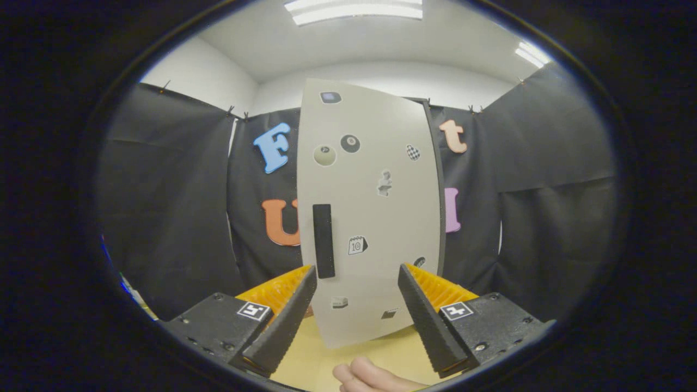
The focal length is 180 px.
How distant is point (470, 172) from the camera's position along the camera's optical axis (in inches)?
35.10

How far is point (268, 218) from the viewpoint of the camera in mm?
899

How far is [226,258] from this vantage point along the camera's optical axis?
31.40 inches

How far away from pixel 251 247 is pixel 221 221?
264 mm

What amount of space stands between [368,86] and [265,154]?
3.304 ft

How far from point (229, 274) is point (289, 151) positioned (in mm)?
957

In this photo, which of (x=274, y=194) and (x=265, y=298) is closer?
(x=265, y=298)

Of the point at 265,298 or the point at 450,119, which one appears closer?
the point at 265,298

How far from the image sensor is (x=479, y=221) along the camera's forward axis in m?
0.861

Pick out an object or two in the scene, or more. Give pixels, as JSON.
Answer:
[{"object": "yellow tabletop", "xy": [310, 354]}, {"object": "black vertical handle", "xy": [323, 240]}]

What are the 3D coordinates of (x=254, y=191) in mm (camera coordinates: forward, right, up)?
(910, -579, 40)

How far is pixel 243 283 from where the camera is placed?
85.7 centimetres

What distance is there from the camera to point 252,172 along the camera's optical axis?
0.916 meters

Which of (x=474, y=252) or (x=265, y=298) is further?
(x=474, y=252)

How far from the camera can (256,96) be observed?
1310 millimetres

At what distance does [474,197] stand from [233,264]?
61.84 inches

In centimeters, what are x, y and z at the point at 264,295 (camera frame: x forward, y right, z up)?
(8.2, -5.5, -7.0)

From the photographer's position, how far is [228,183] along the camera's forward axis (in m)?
0.891
